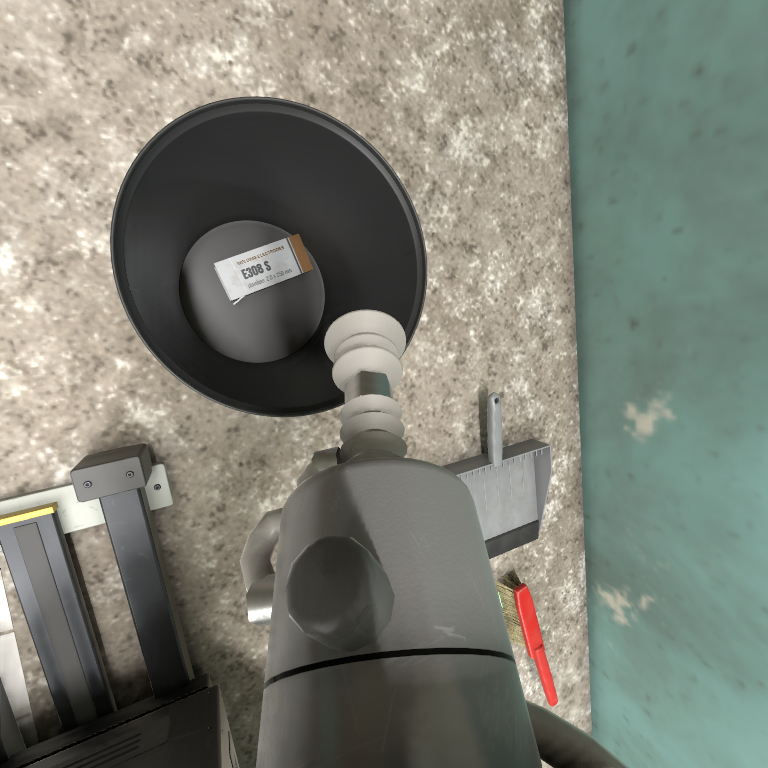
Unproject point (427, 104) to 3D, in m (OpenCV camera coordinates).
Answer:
(0.067, -0.431, 0.626)

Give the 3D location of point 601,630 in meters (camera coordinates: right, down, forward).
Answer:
(0.479, 0.542, 0.894)

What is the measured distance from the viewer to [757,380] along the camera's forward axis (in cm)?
54.7

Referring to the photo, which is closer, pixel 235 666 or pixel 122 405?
pixel 122 405

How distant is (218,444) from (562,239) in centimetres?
69.6

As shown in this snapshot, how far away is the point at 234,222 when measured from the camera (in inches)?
21.16

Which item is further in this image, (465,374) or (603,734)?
(603,734)

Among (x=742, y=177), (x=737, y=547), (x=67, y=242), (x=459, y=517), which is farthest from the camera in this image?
(x=737, y=547)

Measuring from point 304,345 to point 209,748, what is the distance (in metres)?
0.487

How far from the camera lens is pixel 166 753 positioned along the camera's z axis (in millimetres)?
451

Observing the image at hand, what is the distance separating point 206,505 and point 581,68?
0.927 m

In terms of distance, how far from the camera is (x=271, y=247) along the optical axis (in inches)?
20.83

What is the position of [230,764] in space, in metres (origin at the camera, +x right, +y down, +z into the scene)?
(-0.185, 0.459, 0.490)

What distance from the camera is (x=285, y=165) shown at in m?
0.390

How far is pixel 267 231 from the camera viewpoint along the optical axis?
55.5cm

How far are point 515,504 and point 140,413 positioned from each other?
66.1 centimetres

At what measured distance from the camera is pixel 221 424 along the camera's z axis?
566mm

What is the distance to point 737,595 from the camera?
0.622m

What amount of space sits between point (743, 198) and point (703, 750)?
3.021 feet

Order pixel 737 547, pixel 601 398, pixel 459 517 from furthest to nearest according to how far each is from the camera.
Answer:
pixel 601 398
pixel 737 547
pixel 459 517

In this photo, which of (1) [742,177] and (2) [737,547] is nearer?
(1) [742,177]

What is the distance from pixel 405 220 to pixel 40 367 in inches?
18.05

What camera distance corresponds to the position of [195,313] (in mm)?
533
